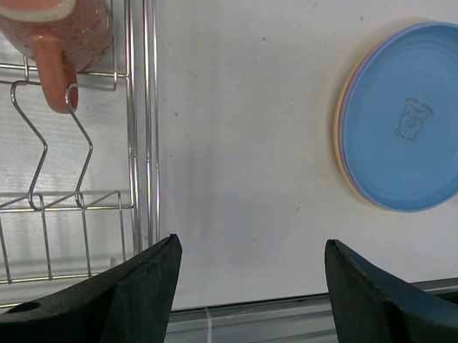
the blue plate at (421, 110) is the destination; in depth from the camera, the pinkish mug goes farther
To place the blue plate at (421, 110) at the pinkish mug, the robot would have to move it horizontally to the left in the image.
